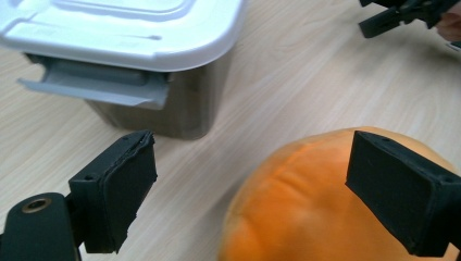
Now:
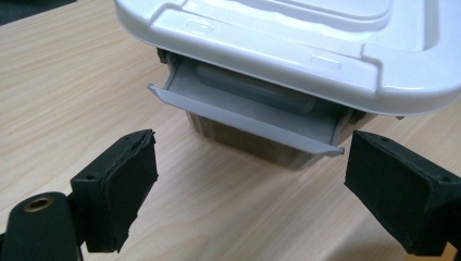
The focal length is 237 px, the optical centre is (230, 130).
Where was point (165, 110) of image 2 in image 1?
[82, 111]
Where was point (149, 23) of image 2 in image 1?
[2, 33]
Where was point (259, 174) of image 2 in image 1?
[163, 149]
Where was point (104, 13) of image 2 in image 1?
hidden
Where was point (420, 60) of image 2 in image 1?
[189, 33]
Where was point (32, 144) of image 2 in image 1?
out of view
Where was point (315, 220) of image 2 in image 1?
[208, 175]
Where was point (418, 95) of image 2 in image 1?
[182, 54]
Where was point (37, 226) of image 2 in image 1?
on the gripper
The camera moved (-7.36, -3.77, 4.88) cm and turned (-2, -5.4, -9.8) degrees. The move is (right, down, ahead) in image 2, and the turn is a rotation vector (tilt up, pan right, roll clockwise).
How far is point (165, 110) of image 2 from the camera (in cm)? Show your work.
Same point in image 1: (82, 111)
Lens distortion: small
Corrected for the turn = (82, 111) rotated by (2, 5.4, 9.8) degrees = (116, 82)
Disparity in x = 116 - 165 = -49 px
Pixels from centre = 116 - 230 = -114 px
Depth = (focal length * move right - pixels from centre * move ahead) / disparity = (237 * (-7.36) - (-114) * 4.88) / (-49) = (-1744.32 - (-556.32)) / (-49) = -1188 / (-49) = 24.2 cm
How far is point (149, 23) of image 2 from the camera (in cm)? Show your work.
Same point in image 1: (2, 33)
Lens distortion: small
Corrected for the turn = (2, 33) rotated by (2, 5.4, 9.8) degrees = (57, -2)
Disparity in x = 57 - 149 = -92 px
Pixels from centre = 57 - 230 = -173 px
Depth = (focal length * move right - pixels from centre * move ahead) / disparity = (237 * (-7.36) - (-173) * 4.88) / (-92) = (-1744.32 - (-844.24)) / (-92) = -900.08 / (-92) = 9.8 cm
